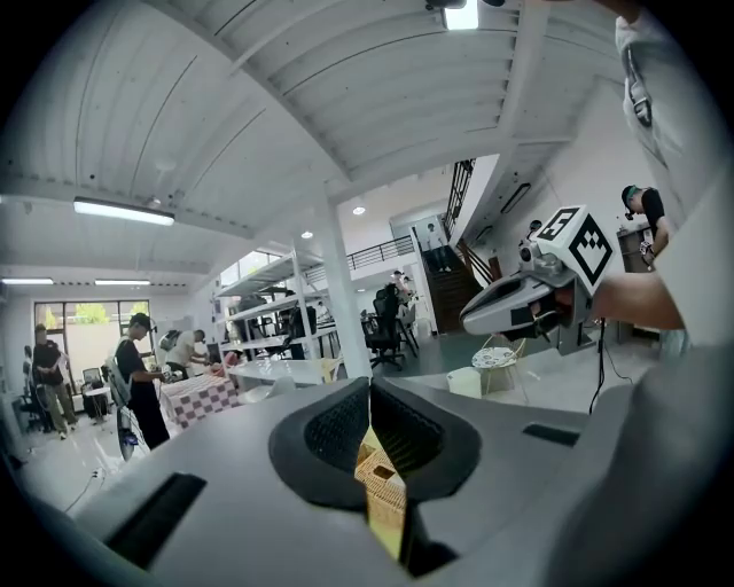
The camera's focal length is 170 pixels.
depth reading for the spot at x=218, y=396: 1.16 meters
the spot at x=307, y=154 distance to camera: 1.53 meters
the spot at x=307, y=239 z distance from camera: 7.42 meters
front-most of the spot at x=247, y=366, the spot at x=373, y=156: The spot at x=373, y=156
the spot at x=373, y=156 to the spot at x=307, y=239 dist: 6.33 meters
